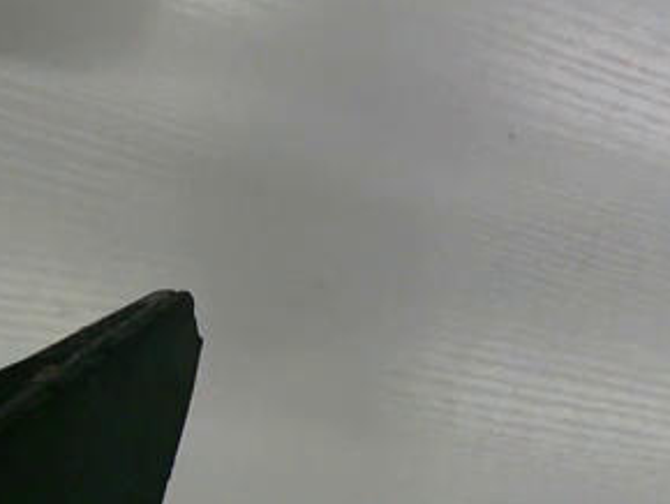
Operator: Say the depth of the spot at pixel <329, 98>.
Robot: ~27.4 centimeters.
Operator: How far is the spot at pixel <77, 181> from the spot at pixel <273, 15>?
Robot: ~7.5 centimeters.
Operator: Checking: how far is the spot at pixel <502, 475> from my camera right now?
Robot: ~30.6 centimeters.
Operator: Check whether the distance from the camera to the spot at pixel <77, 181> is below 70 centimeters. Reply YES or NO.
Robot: YES.
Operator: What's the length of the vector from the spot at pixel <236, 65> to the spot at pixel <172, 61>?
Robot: ~1.8 centimeters.
